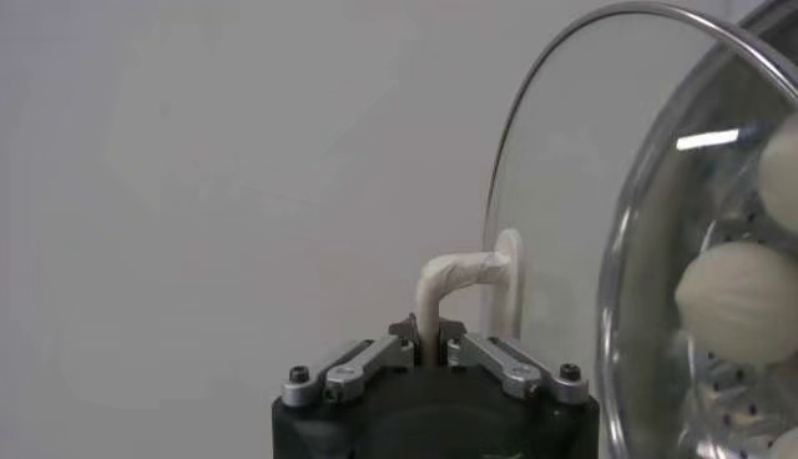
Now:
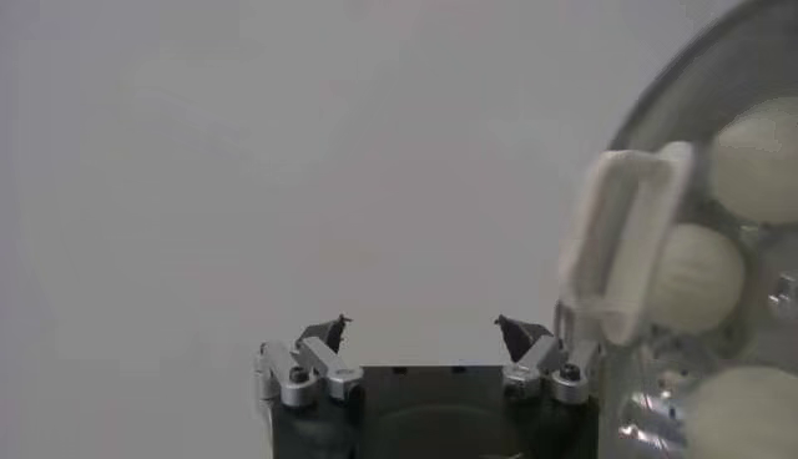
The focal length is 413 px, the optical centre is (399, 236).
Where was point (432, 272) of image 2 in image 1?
[454, 304]
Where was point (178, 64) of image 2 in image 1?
[173, 136]
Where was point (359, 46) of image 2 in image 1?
[347, 85]
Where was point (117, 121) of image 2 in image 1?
[124, 203]
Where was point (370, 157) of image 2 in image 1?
[374, 196]
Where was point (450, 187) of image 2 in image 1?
[460, 213]
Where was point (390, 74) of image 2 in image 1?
[382, 107]
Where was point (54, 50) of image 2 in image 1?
[57, 145]
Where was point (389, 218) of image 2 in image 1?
[402, 256]
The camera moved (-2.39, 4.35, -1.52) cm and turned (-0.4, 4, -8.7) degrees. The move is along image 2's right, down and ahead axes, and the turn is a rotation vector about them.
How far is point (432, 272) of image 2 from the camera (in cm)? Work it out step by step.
Same point in image 1: (454, 304)
Lens distortion: small
Without the rotation = (454, 304) rotated by (0.4, -4, 8.7) degrees = (414, 306)
Shift in y = 306 - 272 = 34 px
Pixels from centre = 306 - 236 = 70 px
Depth = (focal length * move down - pixels from centre * move ahead) / shift = (413 * 4.35 - 70 * (-1.52)) / 34 = (1796.55 - (-106.4)) / 34 = 1902.95 / 34 = 56.0 cm
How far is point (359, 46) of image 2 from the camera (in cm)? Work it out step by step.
Same point in image 1: (347, 85)
Lens distortion: small
Without the rotation = (347, 85) rotated by (0.4, -4, 8.7) degrees = (341, 72)
Shift in y = 72 - 46 = 26 px
Pixels from centre = 72 - 236 = -164 px
Depth = (focal length * move down - pixels from centre * move ahead) / shift = (413 * 4.35 - (-164) * (-1.52)) / 26 = (1796.55 - 249.28) / 26 = 1547.27 / 26 = 59.5 cm
